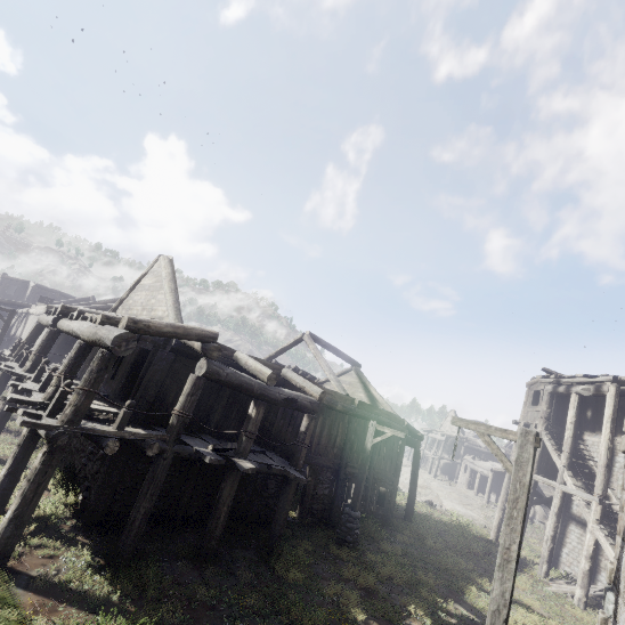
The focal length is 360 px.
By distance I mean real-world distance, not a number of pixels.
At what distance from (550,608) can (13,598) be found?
17.6 m

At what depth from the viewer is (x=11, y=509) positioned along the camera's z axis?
689 centimetres

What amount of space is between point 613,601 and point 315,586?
670 cm

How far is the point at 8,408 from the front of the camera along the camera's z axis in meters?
8.46

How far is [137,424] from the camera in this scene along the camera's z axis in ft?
33.4

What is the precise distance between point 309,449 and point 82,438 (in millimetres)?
8545

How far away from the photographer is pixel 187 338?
31.5ft

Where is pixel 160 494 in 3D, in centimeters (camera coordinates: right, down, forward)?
(-467, 560, 1080)

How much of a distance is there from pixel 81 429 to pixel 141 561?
3220mm

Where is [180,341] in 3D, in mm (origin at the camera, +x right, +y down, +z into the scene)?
(-4152, 963, 11251)

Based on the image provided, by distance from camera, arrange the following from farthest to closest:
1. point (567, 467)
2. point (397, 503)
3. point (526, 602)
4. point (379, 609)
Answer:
point (397, 503) → point (567, 467) → point (526, 602) → point (379, 609)

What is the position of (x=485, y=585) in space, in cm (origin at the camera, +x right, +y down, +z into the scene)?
(657, 1051, 1390)

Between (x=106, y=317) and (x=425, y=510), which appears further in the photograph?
(x=425, y=510)

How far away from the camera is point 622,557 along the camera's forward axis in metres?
6.22

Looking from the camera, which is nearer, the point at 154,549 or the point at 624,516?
the point at 624,516

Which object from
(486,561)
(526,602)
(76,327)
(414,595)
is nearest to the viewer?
(76,327)

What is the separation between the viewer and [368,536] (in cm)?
1566

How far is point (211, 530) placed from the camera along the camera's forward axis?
9.65 meters

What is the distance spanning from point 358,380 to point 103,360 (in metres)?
17.6

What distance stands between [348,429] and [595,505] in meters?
11.0

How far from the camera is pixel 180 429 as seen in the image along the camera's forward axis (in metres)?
9.13

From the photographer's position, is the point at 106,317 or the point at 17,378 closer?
the point at 106,317

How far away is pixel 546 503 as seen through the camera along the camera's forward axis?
22392 mm
